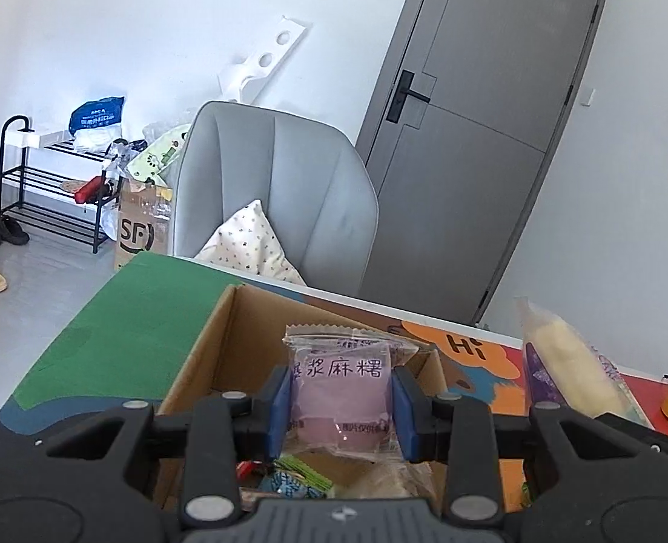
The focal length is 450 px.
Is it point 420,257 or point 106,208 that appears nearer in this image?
point 106,208

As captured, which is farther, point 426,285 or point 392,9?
point 426,285

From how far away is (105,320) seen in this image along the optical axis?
14.50 inches

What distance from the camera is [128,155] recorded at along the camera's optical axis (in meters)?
1.543

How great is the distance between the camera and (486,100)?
1731 millimetres

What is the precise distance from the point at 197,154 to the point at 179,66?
47.21 inches

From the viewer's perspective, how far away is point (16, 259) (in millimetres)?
1525

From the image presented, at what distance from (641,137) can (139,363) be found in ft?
5.163

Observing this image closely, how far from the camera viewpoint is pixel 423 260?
2023 millimetres

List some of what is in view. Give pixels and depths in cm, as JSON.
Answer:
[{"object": "open cardboard box", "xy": [203, 353], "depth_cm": 23.7}, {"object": "pale purple snack packet", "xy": [337, 399], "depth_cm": 13.1}, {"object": "desk", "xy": [123, 329], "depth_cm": 36.7}, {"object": "cake packet", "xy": [572, 365], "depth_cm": 17.6}]

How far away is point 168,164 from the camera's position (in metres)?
1.500

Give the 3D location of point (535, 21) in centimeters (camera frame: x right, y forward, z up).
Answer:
(85.6, 157.6, 106.9)

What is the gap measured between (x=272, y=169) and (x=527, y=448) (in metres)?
0.865

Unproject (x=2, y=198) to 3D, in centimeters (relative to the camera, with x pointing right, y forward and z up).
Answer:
(-165.5, 178.6, 36.0)

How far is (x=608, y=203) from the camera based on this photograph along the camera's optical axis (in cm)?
135.1

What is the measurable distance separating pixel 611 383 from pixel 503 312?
1.877 metres

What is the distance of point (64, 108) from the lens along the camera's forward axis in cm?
171.7

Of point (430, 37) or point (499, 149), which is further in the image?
point (499, 149)
